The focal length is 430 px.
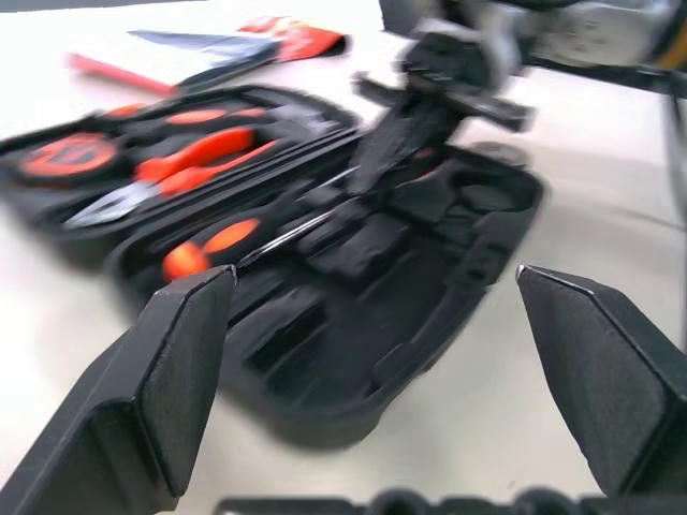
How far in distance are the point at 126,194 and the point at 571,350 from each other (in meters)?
0.227

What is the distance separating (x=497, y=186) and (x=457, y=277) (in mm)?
129

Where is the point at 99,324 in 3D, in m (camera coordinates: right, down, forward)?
(-0.109, 0.029, 0.188)

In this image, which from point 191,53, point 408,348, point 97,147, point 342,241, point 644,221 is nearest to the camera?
point 408,348

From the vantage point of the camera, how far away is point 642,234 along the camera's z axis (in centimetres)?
28.8

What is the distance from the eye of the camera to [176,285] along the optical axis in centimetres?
8.3

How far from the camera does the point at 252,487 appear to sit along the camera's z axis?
13.6cm

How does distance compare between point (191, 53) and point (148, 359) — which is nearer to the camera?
point (148, 359)

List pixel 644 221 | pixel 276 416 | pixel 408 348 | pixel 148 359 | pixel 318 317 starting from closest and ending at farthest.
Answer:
pixel 148 359
pixel 276 416
pixel 408 348
pixel 318 317
pixel 644 221

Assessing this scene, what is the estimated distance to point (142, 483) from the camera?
6.3 cm

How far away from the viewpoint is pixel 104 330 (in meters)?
0.185

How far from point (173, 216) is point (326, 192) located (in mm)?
87

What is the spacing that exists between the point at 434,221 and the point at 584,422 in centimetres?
18.0

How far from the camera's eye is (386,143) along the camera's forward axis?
25.3 centimetres

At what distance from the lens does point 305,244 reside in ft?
0.711

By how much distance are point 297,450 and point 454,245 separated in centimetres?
14.1

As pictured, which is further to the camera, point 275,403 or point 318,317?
point 318,317

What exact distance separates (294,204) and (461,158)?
0.459 ft

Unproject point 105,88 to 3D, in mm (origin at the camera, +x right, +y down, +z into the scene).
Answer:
(-257, -184, 453)

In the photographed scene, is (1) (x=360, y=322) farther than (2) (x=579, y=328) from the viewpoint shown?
Yes

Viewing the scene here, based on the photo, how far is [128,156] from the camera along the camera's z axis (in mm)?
262

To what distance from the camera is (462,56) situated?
239 millimetres

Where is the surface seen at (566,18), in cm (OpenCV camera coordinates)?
(14.5, -15.8, 27.5)
